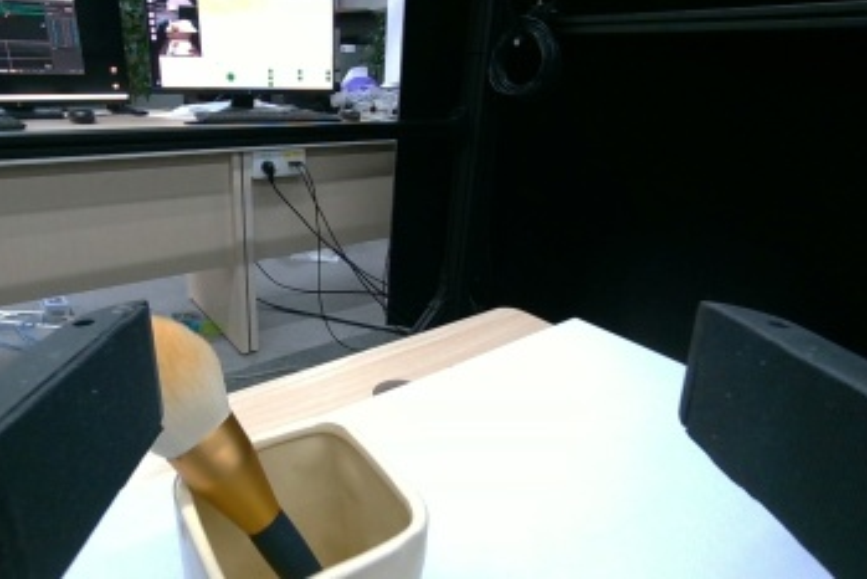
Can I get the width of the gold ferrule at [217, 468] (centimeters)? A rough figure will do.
2 cm
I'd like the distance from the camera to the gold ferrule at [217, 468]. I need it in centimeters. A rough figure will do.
20 cm
